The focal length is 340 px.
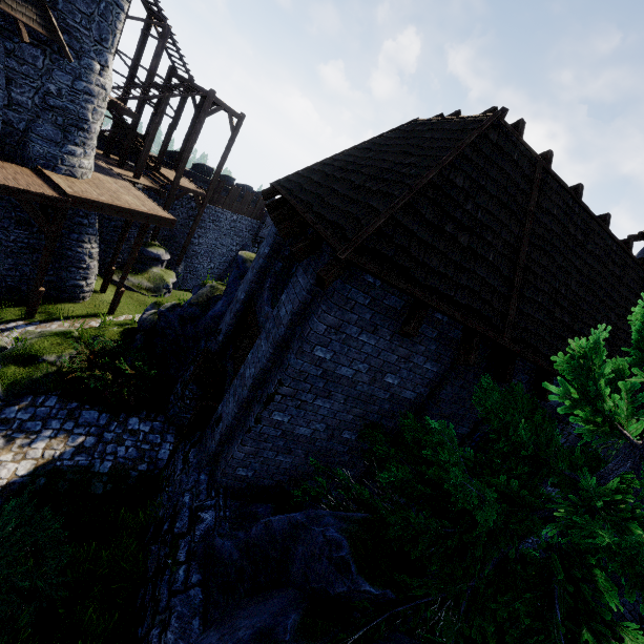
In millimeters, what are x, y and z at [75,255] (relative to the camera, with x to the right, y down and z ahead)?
(-11752, -3140, 15875)

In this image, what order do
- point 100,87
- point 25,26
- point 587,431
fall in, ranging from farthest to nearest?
1. point 100,87
2. point 25,26
3. point 587,431

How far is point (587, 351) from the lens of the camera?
14.1ft

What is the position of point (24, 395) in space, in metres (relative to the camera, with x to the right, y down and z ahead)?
(-7.96, 1.97, 8.89)

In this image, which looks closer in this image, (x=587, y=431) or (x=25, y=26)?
(x=587, y=431)

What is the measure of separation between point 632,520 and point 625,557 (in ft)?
4.05

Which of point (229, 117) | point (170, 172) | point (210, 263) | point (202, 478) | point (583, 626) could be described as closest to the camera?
point (583, 626)

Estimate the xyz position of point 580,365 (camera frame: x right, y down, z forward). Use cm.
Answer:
(321, 54, 421)

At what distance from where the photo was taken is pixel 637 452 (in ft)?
13.6

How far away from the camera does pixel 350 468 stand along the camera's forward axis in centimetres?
730

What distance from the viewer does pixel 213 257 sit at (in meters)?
31.3

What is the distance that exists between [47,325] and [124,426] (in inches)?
342

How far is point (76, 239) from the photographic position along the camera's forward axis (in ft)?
51.2

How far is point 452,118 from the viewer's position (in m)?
7.03

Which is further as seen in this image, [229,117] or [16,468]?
[229,117]

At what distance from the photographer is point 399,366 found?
622 cm

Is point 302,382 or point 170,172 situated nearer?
point 302,382

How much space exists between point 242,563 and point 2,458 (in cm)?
647

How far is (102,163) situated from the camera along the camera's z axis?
61.9 ft

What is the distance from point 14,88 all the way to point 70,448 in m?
12.9

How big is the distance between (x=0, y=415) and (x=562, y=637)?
11.5 metres

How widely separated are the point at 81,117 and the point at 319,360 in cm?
1557

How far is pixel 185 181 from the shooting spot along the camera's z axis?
24.8 meters
